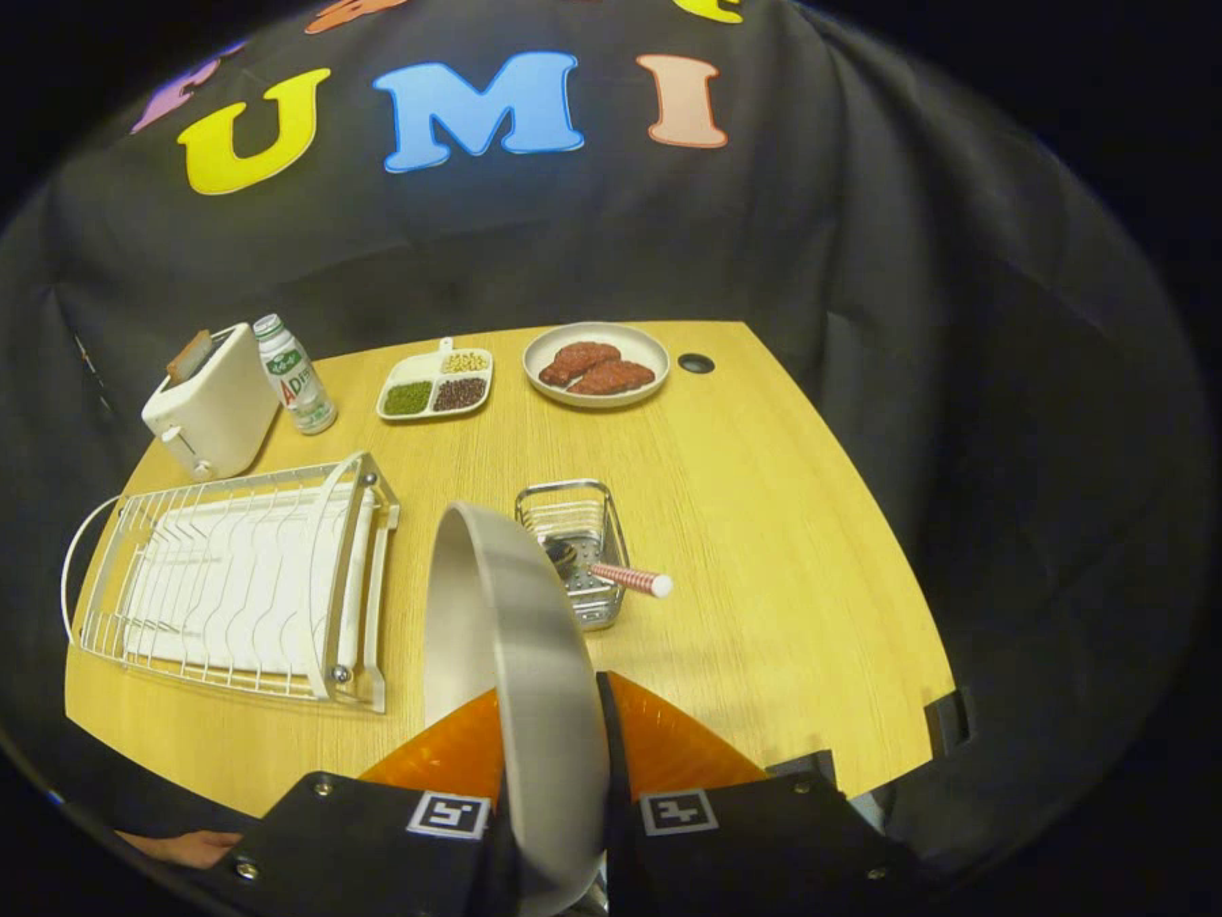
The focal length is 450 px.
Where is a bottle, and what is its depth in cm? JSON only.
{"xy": [296, 382], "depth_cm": 47.4}
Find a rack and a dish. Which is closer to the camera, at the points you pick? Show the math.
Rack: at (236, 599), depth: about 36.9 cm
Dish: at (641, 351), depth: about 60.7 cm
Comparison: 36.9 < 60.7
Closer to the camera: rack
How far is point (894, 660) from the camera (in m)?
0.30
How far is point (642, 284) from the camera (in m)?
0.79
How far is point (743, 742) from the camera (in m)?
0.28
